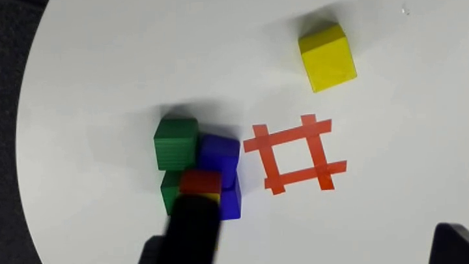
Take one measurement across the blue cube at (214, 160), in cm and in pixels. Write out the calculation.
True span ~ 5.0 cm
Opposite edges: (198, 158), (237, 164)
Span in pixels = sqrt((237 - 198)**2 + (164 - 158)**2) = 39 px
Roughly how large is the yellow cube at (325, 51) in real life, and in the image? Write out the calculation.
True span ~ 6.3 cm
Opposite edges: (318, 32), (337, 84)
Span in pixels = sqrt((337 - 318)**2 + (84 - 32)**2) = 55 px
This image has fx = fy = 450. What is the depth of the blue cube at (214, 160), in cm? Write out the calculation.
Depth = focal length * true span / span in pixels = 450 * 5.0 / 39 = 57.7 cm
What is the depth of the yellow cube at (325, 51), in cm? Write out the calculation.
Depth = focal length * true span / span in pixels = 450 * 6.3 / 55 = 51.5 cm
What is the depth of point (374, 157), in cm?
60.0
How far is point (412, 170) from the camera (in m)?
0.607
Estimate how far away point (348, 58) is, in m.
0.478
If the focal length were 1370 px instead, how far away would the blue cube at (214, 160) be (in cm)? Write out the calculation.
Depth = focal length * true span / span in pixels = 1370 * 5.0 / 39 = 175.6 cm
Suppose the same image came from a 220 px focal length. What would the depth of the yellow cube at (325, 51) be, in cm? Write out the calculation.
Depth = focal length * true span / span in pixels = 220 * 6.3 / 55 = 25.2 cm
